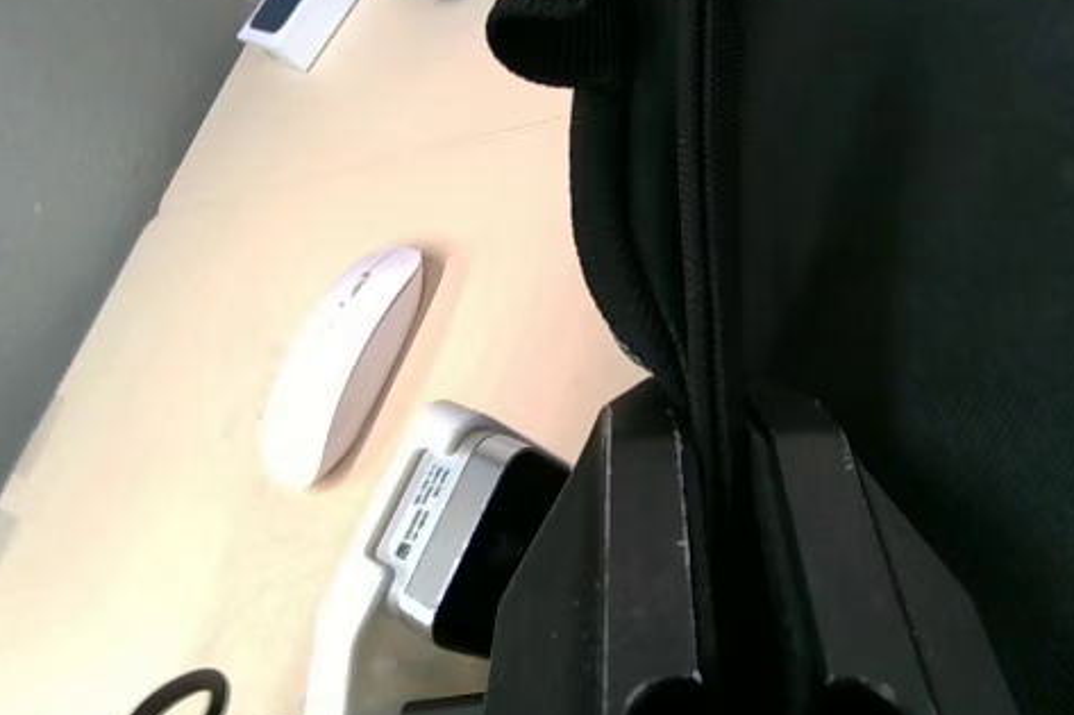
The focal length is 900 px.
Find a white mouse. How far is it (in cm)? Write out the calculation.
Location: (346, 350)
Edge pixels: (279, 483), (397, 247)
Apparent size = √((397 − 279)² + (483 − 247)²) = 264 px
Physical size ≈ 10.7 cm
Distance = focal length × physical size ÷ apparent size = 900 × 10.7 ÷ 264 = 36.5 cm
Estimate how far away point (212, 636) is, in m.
0.335
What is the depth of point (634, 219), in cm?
9.9
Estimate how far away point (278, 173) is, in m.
0.537
